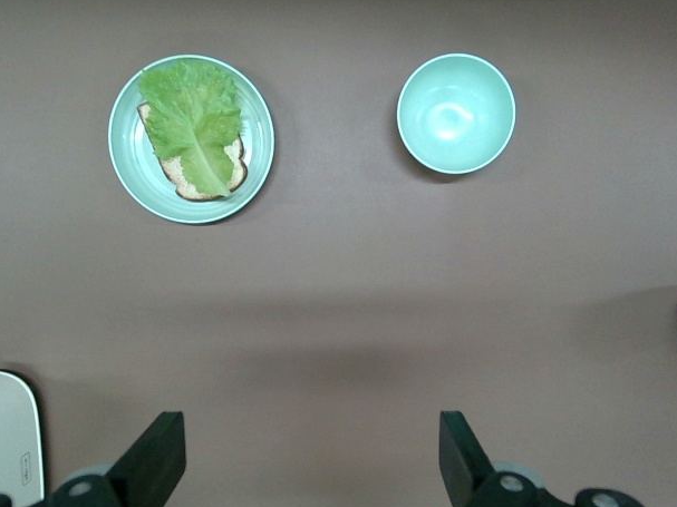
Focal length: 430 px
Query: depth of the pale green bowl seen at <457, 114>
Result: around 53 centimeters
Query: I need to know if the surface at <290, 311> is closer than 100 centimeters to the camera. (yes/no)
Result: yes
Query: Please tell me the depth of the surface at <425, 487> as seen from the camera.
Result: around 59 centimeters
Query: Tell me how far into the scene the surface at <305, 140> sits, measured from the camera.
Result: around 55 centimeters
